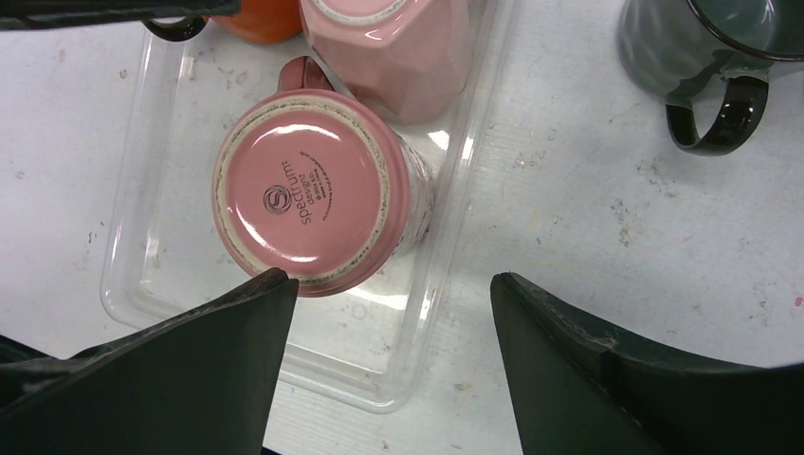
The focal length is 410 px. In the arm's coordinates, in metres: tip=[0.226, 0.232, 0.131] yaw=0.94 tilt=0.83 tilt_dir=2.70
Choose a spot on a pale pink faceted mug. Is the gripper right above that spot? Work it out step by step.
Pale pink faceted mug: at (392, 43)
Spot straight below the gripper: (431, 244)
Error right in the image ~ -0.004 m
Error up in the image ~ 0.091 m
Image right, in the arm's axes = (cos(yaw), sin(yaw)) = (cos(0.94), sin(0.94)) = (0.590, 0.808)
Image up, in the arm's axes = (-sin(yaw), cos(yaw)) = (-0.808, 0.590)
Move = error right * image right + error up * image up = -0.004 * (0.590, 0.808) + 0.091 * (-0.808, 0.590) = (-0.076, 0.050) m
Goal = tip + move = (0.226, 0.232) + (-0.076, 0.050) = (0.150, 0.282) m
Distance to move = sqrt((-0.076)**2 + 0.050**2) = 0.091 m
Lined up (within 0.02 m)? 0.091 >= 0.02, so no
